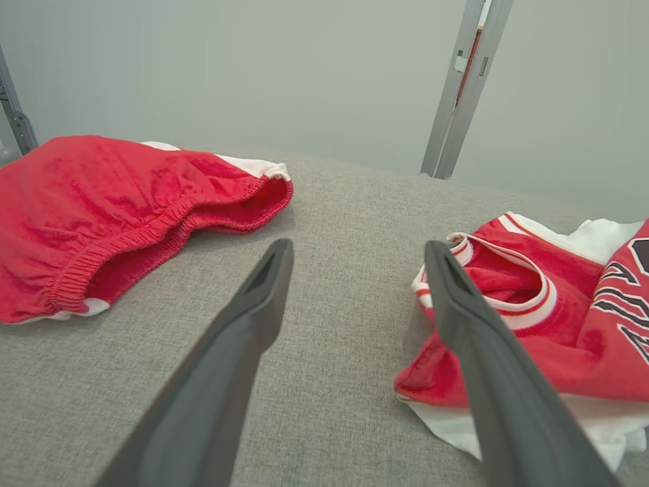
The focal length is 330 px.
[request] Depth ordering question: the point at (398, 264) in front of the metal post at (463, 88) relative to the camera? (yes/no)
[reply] yes
